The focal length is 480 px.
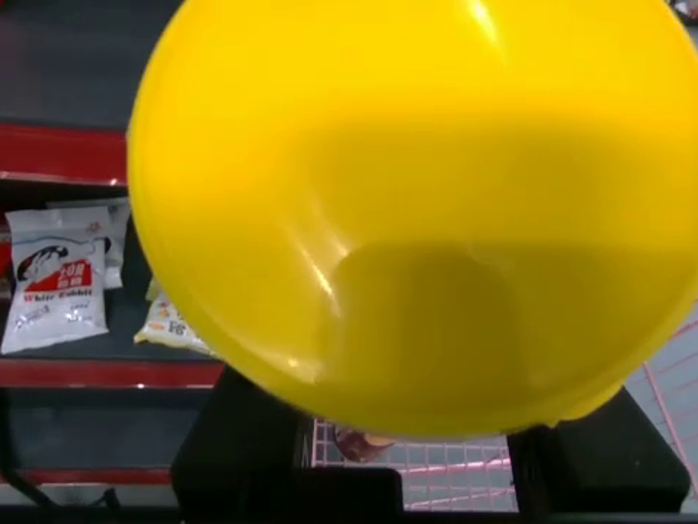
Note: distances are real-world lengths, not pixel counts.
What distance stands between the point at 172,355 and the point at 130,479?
0.46 meters

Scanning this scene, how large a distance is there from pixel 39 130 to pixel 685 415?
5.002ft

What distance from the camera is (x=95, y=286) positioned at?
70.2 centimetres

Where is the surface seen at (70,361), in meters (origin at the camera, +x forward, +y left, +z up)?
(0.675, 0.393, -0.141)

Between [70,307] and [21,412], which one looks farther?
[21,412]

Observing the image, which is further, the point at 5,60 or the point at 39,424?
the point at 39,424

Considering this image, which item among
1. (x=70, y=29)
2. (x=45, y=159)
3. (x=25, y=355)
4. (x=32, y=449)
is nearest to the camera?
(x=45, y=159)

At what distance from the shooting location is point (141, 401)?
3.344ft

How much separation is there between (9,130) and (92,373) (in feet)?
1.45

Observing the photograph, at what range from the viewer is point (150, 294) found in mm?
729

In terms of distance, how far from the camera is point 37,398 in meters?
1.01

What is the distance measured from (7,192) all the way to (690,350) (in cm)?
167.4

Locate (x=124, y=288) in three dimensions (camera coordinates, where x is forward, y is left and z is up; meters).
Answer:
(0.738, 0.347, -0.043)

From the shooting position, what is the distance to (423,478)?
1.02 metres

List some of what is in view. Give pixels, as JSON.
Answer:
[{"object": "can", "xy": [431, 204]}]

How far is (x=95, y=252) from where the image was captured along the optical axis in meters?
0.72

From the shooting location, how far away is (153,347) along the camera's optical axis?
69.1 cm

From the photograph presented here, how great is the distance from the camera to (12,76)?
376mm
